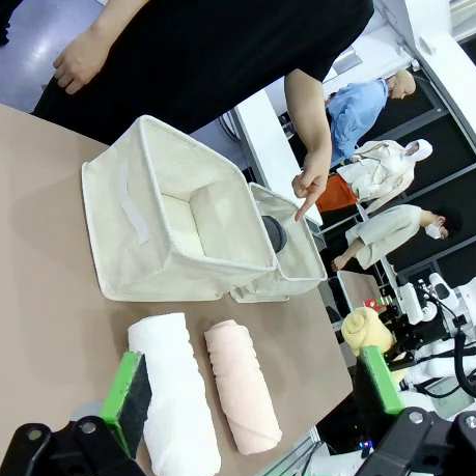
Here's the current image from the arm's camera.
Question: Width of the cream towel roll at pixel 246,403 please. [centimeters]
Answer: roughly 7.4 centimeters

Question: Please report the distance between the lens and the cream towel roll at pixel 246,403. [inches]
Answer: roughly 21.2 inches

